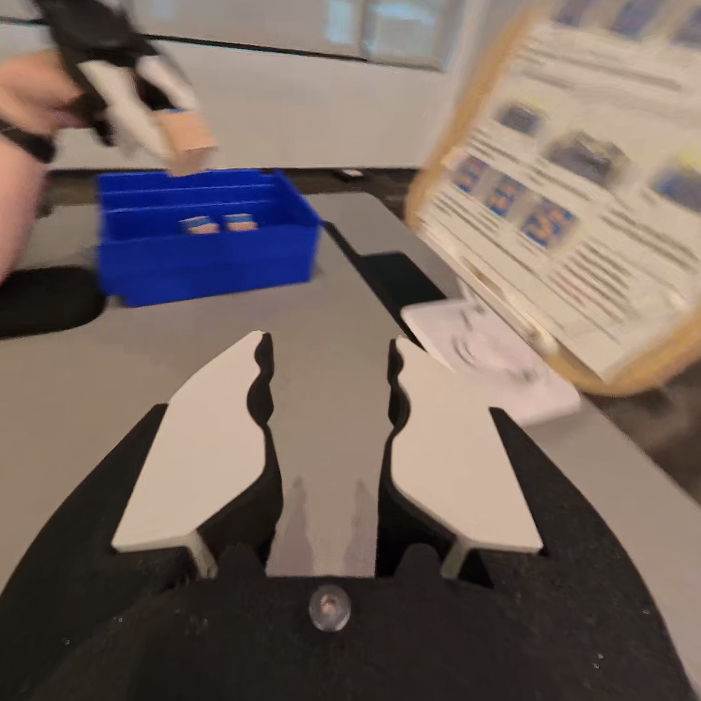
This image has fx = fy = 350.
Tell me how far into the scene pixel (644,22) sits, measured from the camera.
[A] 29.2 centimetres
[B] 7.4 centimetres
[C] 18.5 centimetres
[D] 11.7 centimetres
A
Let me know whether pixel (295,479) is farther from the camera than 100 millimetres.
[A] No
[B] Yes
B
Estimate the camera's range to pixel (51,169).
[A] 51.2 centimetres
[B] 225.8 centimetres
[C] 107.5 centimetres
B
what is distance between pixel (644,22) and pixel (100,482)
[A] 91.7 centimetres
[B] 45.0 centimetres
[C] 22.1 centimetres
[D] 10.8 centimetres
B
